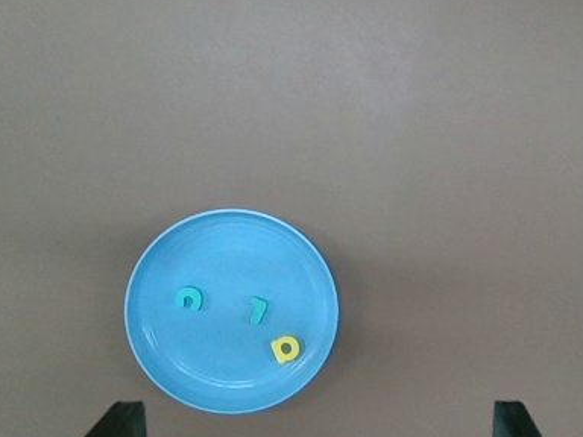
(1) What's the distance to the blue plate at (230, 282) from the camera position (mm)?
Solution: 570 mm.
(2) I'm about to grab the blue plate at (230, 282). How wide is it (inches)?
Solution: Something like 7.8 in.
